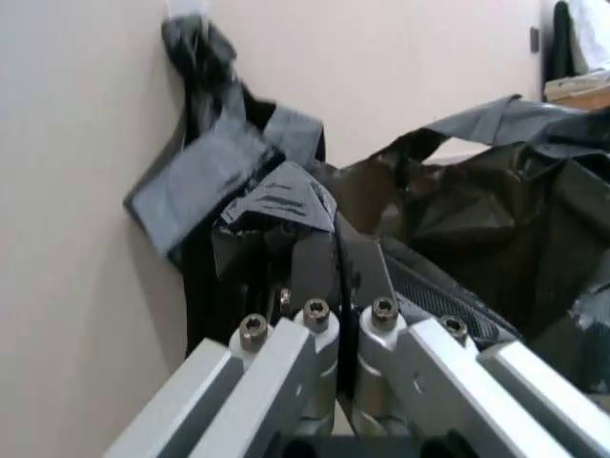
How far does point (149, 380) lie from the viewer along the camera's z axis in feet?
1.17

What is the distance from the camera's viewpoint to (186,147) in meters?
0.33

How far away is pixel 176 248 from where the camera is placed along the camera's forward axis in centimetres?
27.9

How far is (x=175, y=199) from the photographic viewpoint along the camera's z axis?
0.958 feet

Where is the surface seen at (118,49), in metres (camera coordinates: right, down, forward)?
(-0.196, -0.143, 0.328)

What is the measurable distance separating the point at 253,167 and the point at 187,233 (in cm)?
7.7

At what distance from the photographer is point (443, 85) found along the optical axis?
88.3 centimetres

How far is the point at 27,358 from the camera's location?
0.926ft

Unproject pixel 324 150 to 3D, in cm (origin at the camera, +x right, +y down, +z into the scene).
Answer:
(2.6, -7.3, 38.2)

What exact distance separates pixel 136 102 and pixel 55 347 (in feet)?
0.67

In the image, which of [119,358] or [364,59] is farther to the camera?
[364,59]

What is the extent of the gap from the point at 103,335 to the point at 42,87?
0.618 ft

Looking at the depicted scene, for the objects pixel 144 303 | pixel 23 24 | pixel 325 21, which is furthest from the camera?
pixel 325 21

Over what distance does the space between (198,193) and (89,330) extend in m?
0.16

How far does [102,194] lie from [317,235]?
0.29m

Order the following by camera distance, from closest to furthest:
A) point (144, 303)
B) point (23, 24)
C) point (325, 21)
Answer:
point (23, 24) → point (144, 303) → point (325, 21)

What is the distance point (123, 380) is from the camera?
336 millimetres

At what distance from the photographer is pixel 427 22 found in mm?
808

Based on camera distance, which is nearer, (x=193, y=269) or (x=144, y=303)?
(x=193, y=269)

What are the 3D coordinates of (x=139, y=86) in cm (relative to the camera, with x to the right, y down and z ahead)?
(-18.2, -11.9, 34.3)

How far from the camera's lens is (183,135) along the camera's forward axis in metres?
0.34

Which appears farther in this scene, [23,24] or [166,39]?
[166,39]

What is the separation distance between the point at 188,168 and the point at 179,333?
0.544 ft
